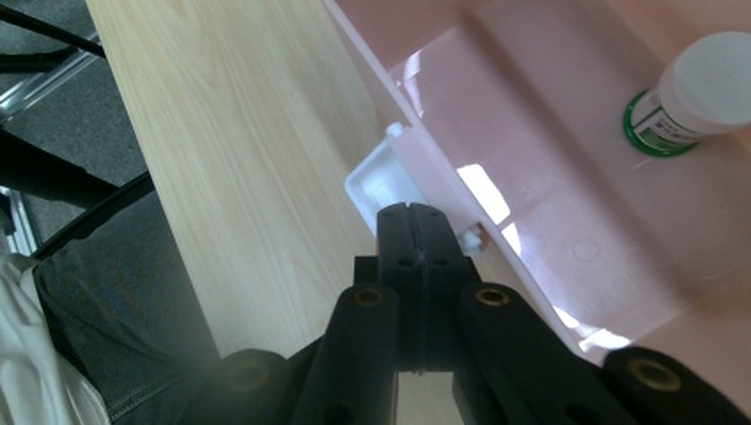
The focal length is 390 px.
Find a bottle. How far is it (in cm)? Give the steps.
Position in the image: (695, 108)
Endpoints: (677, 59), (710, 135)
Span in pixels = √((710 - 677)² + (135 - 59)²) = 83 px
Actual span ≈ 3.5 cm
Depth = focal length · actual span / span in pixels = 390 · 3.5 / 83 = 16.4 cm
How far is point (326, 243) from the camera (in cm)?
24.2
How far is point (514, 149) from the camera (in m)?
0.225
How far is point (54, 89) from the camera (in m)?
1.171
